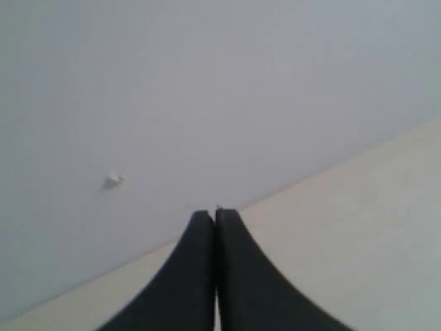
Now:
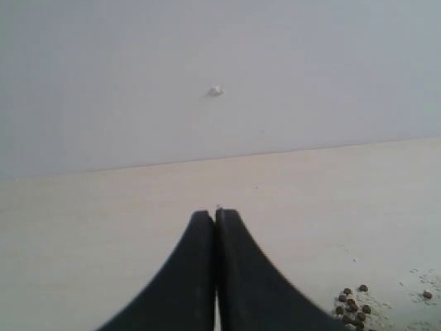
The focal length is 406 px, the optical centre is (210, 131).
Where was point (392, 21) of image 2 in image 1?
[304, 40]
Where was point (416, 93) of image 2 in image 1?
[343, 112]
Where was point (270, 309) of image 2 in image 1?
on the gripper
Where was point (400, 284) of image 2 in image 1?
out of view
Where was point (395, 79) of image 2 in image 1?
[318, 102]
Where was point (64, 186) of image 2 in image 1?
out of view
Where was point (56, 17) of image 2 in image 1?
out of view
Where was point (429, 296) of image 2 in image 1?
out of view
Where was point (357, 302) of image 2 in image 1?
out of view
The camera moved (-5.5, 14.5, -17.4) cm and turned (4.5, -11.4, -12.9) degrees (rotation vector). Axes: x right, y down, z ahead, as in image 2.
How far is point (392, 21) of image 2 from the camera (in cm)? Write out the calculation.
In image 1: (304, 40)
Lens distortion: small
Corrected for the turn = (304, 40) rotated by (-4.5, 11.4, 12.9) degrees = (408, 101)
Disparity in y = 101 - 21 = 80 px
Pixels from centre = 101 - 131 = -30 px
Depth = (focal length × move down - pixels from centre × move ahead) / disparity = (406 × 14.5 - (-30) × (-17.4)) / 80 = (5887 - 522) / 80 = 5365 / 80 = 67.1 cm
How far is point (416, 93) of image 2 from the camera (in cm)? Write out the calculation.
In image 1: (343, 112)
Lens distortion: small
Corrected for the turn = (343, 112) rotated by (-4.5, 11.4, 12.9) degrees = (437, 186)
Disparity in y = 186 - 93 = 93 px
Pixels from centre = 186 - 131 = 55 px
Depth = (focal length × move down - pixels from centre × move ahead) / disparity = (406 × 14.5 - 55 × (-17.4)) / 93 = (5887 - (-957)) / 93 = 6844 / 93 = 73.6 cm
